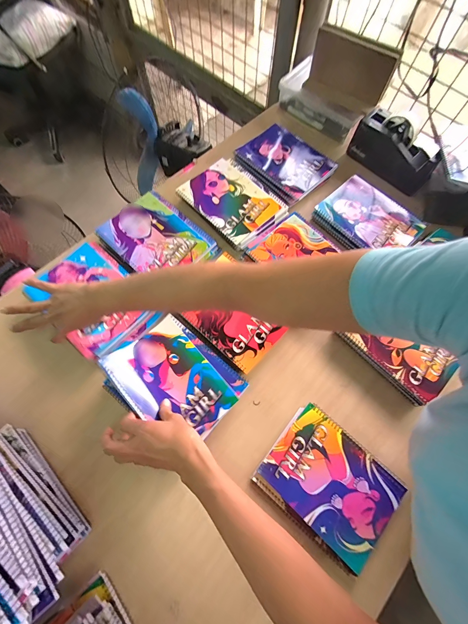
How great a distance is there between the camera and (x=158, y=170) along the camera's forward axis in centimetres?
97.8

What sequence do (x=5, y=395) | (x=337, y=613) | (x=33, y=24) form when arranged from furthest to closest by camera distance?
(x=33, y=24)
(x=5, y=395)
(x=337, y=613)

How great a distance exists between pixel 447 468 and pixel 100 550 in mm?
486

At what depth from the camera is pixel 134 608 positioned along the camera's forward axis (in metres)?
0.401

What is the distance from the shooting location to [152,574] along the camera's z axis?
42.2 cm

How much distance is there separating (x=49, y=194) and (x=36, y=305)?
1867mm

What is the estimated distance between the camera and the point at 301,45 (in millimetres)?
808

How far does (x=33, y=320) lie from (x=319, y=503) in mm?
538

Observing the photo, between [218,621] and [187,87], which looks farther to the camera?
[187,87]

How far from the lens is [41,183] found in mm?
1821

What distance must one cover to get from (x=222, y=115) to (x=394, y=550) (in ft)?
5.158

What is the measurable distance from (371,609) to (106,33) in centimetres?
235.9

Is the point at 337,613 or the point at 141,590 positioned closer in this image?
the point at 337,613

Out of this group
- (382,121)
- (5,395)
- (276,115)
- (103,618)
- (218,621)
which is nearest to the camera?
(103,618)

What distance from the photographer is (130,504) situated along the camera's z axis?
44.8 cm

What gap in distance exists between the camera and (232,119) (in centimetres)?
122.4

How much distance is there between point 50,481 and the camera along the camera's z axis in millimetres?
416

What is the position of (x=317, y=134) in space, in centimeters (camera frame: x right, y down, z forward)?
(24.2, -51.3, 80.0)

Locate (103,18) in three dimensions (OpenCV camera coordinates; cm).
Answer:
(-66.4, -149.8, 141.0)

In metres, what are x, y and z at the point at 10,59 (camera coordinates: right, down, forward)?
(-1.168, -1.320, 1.442)

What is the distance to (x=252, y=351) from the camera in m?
0.501

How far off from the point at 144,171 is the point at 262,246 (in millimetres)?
665

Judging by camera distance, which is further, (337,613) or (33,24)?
(33,24)
